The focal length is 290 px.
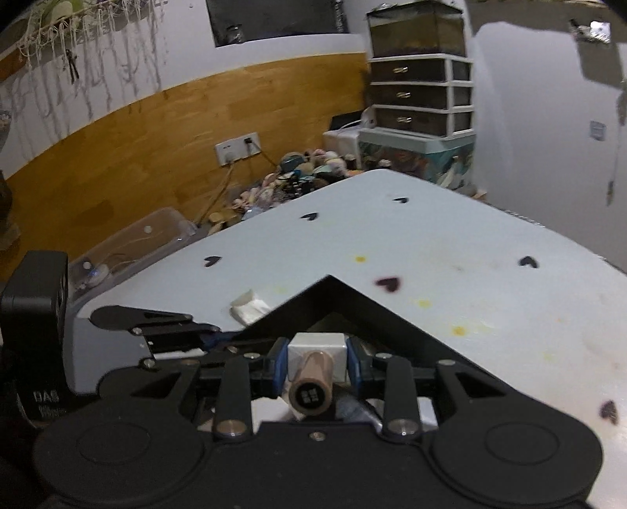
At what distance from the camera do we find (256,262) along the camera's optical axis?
15.89 inches

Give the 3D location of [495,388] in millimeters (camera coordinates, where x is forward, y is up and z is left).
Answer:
(68, -33, -51)

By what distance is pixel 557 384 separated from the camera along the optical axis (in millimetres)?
181

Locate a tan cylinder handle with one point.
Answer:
(314, 376)

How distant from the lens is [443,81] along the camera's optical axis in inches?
26.79

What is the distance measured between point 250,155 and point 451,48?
2.690 ft

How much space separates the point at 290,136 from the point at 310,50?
391 mm

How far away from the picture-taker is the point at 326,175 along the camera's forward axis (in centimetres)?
96.0

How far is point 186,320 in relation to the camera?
211 millimetres

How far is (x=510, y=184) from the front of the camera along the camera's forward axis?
85.2cm

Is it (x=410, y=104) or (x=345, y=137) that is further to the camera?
(x=345, y=137)

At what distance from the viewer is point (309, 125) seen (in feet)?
3.596

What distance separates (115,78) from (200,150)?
436mm

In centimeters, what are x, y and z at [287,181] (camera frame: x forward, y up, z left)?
(92.6, 29.9, 10.7)

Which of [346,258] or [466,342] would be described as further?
[346,258]

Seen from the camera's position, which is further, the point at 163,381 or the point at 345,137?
the point at 345,137

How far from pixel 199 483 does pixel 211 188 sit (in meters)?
1.094

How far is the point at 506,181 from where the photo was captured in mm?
858
